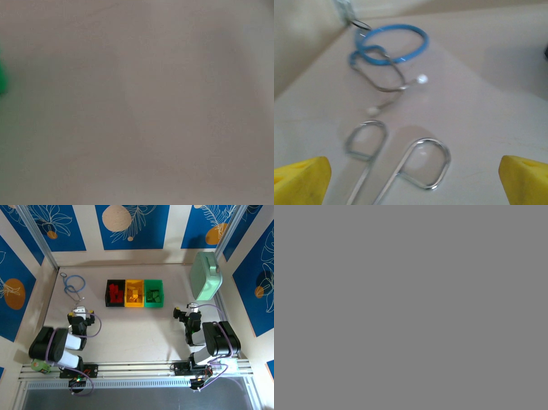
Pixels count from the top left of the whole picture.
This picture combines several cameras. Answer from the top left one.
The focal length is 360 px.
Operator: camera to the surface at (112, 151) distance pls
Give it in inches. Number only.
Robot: 8
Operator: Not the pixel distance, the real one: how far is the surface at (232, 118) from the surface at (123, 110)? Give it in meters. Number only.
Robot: 0.07
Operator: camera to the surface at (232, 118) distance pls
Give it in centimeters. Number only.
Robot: 21
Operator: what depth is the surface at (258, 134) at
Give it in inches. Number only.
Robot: 8
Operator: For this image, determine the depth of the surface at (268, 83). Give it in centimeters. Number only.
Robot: 22
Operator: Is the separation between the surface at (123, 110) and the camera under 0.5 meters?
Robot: yes
